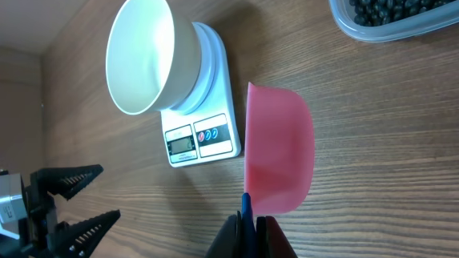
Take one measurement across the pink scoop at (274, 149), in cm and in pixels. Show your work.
Actual size ≈ 3.3 cm
Edge pixels: (245, 149), (314, 150)
Apparent size = √((314 - 245)² + (150 - 149)²) = 69 px
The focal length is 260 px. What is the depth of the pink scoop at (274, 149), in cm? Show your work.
Distance = focal length · actual size / apparent size = 260 · 3.3 / 69 = 12.4 cm
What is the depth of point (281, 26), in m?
0.336
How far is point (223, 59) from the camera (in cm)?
36.8
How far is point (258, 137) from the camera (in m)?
0.114
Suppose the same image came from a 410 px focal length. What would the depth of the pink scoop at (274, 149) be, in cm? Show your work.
Distance = focal length · actual size / apparent size = 410 · 3.3 / 69 = 19.6 cm
